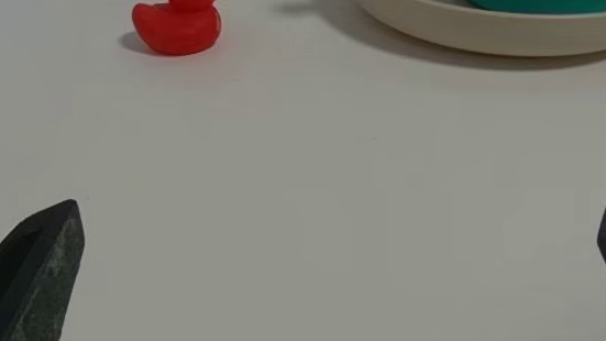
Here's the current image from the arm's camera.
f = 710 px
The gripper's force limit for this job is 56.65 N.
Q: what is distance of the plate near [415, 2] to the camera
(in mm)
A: 400
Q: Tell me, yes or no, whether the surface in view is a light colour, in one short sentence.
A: Yes, the surface is a light colour.
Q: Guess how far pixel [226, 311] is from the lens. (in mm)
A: 254
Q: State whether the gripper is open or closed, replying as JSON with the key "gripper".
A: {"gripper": "open"}
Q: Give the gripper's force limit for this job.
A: 56.65 N
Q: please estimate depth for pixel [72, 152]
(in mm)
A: 336
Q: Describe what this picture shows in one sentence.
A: A wrist-camera view of a pale, mostly empty surface between two dark gripper fingers, with a red rubber duck at the top left and part of a cream dish holding something teal at the top right.
